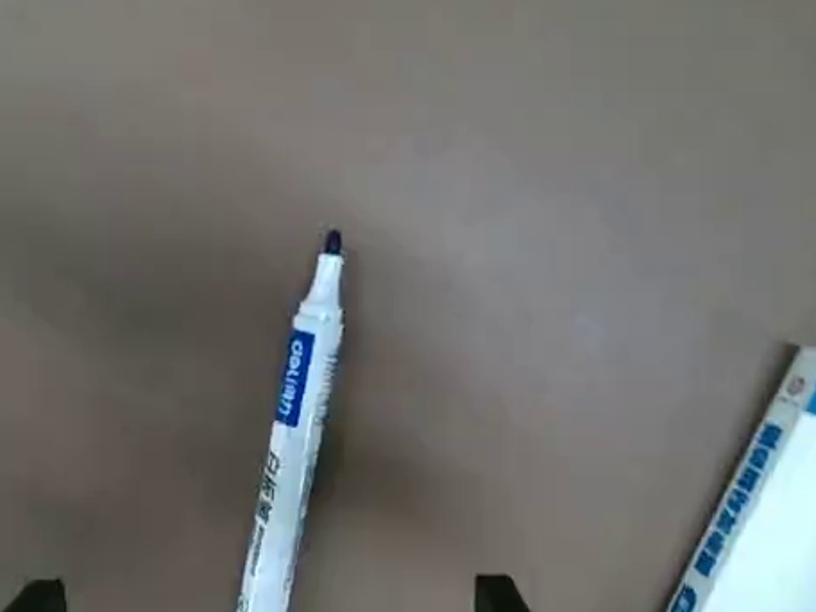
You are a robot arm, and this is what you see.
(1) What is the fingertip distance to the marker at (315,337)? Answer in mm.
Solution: About 71 mm.
